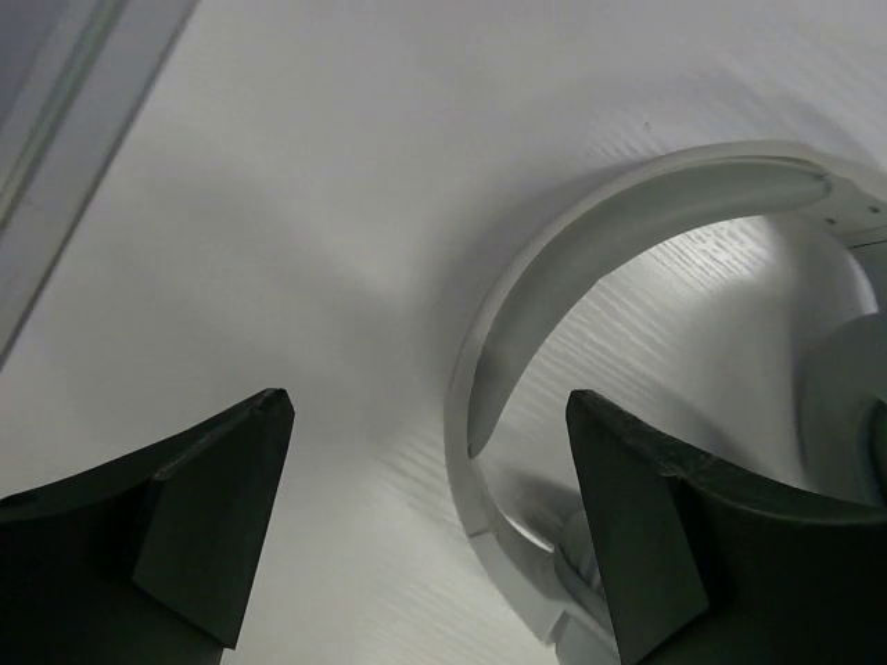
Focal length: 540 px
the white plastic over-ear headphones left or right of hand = Right
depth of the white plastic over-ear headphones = 17 centimetres
